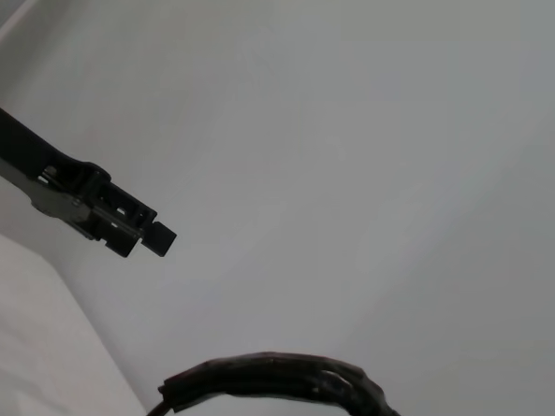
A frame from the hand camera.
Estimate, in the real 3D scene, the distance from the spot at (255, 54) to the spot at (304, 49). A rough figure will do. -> Approximately 84 mm.
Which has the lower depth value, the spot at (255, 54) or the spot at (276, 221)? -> The spot at (276, 221).
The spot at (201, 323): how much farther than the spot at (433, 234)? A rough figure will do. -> Approximately 94 mm.
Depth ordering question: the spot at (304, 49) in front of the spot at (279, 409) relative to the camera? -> No.
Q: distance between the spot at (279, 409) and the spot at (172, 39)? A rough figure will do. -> Approximately 623 mm.
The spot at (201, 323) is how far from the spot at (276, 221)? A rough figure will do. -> Approximately 135 mm.
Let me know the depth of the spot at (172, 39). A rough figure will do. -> Approximately 905 mm.
